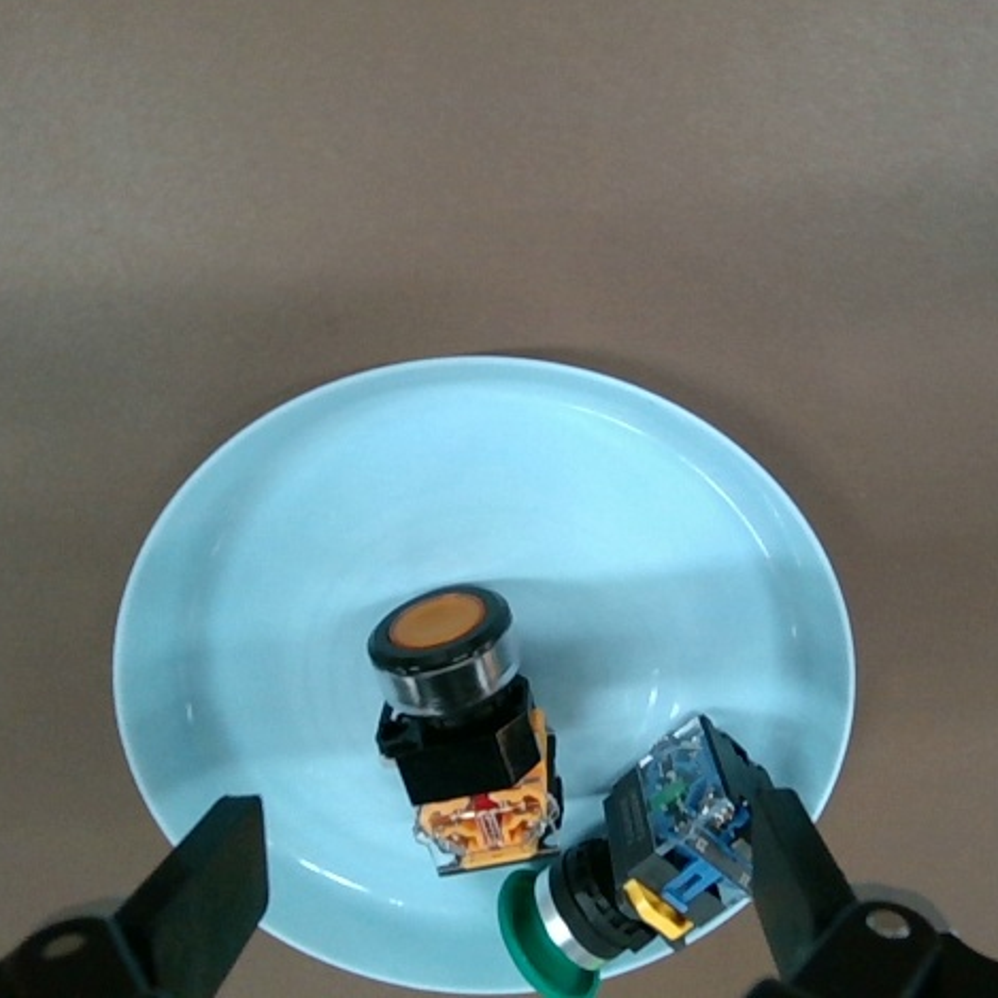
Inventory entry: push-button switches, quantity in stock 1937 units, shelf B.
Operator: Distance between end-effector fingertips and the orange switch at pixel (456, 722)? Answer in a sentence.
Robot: The straight-line distance between the gripper tips and the orange switch at pixel (456, 722) is 3.6 centimetres.
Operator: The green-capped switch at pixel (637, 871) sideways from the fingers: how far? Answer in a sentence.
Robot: Taken left-right from the claw, the green-capped switch at pixel (637, 871) is located 2.8 centimetres right.
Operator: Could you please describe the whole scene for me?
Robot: Two push-button switches, one with an orange face and one with a green cap, are at the lower part of a light blue plate. The plate sits on a plain brown surface. Two black gripper fingers reach in from the bottom corners.
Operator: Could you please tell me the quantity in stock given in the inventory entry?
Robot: 1937 units
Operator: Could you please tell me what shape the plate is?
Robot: The plate is round.
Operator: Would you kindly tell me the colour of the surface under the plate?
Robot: The surface is brown.
